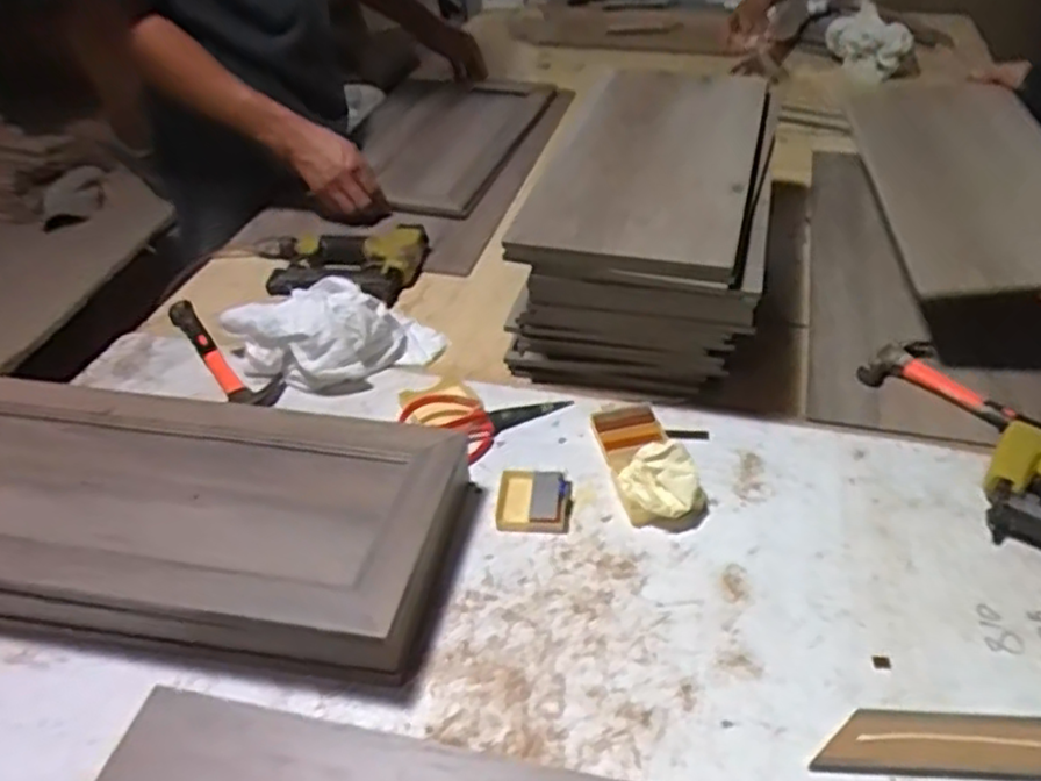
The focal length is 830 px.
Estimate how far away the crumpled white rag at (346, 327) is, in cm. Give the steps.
Edges: (248, 374), (432, 328)
Physical span: about 22.6 cm
Span in pixels = sqrt((432 - 248)^2 + (374 - 328)^2) = 190 px
Distance from the camera = focal length * physical span / span in pixels = 830 * 22.6 / 190 = 98.7 cm
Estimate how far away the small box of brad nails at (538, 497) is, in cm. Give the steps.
Edges: (496, 502), (572, 502)
Physical span: about 7.4 cm
Span in pixels = 572 - 496 = 76 px
Distance from the camera = focal length * physical span / span in pixels = 830 * 7.4 / 76 = 80.8 cm
